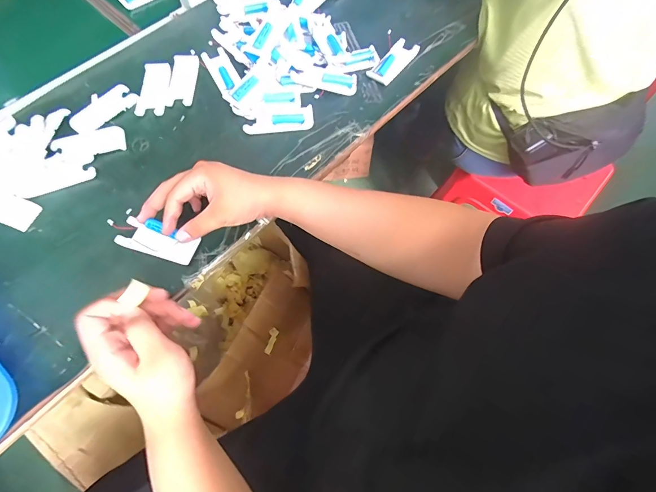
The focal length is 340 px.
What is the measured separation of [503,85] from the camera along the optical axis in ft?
1.978

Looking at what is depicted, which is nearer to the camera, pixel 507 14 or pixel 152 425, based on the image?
pixel 152 425

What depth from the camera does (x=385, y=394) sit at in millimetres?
379

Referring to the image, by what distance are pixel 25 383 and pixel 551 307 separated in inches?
20.99

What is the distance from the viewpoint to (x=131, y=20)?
2.088ft

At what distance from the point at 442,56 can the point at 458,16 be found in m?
0.124

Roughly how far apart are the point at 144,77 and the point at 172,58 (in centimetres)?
5.5

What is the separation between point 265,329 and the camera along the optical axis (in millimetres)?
678

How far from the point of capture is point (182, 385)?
1.041ft

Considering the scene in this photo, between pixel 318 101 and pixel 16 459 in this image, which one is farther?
pixel 16 459

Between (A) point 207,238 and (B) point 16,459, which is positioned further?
(B) point 16,459

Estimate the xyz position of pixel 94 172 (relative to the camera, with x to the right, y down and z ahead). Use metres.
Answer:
(-0.334, -0.104, 0.489)

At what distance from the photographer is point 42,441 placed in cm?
90.2

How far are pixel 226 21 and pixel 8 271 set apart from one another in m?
0.516

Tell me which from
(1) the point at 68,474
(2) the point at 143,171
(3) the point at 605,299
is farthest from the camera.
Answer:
(1) the point at 68,474

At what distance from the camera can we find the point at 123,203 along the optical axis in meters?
0.473

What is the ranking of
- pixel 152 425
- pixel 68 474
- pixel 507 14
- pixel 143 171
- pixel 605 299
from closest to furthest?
pixel 605 299 < pixel 152 425 < pixel 143 171 < pixel 507 14 < pixel 68 474

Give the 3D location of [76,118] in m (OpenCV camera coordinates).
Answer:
(-0.383, -0.195, 0.521)

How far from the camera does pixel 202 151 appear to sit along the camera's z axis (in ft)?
1.673

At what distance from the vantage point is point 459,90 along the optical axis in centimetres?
71.1

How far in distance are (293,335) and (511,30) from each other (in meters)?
0.682

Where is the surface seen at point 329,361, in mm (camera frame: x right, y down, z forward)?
(4, 212, 627)

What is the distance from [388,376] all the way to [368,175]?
107.6 cm
